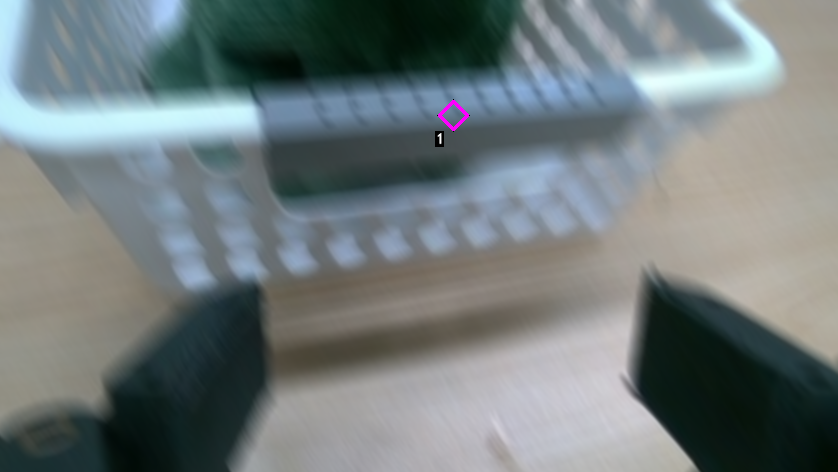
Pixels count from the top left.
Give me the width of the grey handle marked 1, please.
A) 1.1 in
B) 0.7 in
B) 0.7 in
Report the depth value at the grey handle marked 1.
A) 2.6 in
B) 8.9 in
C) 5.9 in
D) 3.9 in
D) 3.9 in
